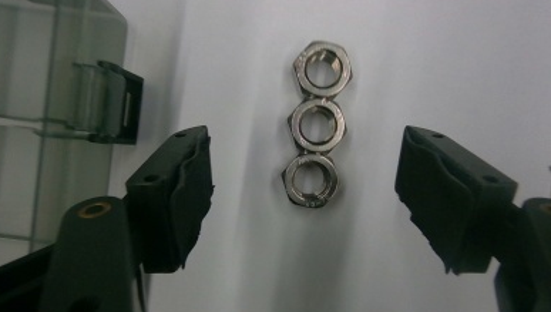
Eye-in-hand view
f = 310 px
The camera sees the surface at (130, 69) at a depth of 13 centimeters.
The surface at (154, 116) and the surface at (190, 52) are 3 centimeters apart.
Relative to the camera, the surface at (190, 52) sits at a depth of 13 centimeters.
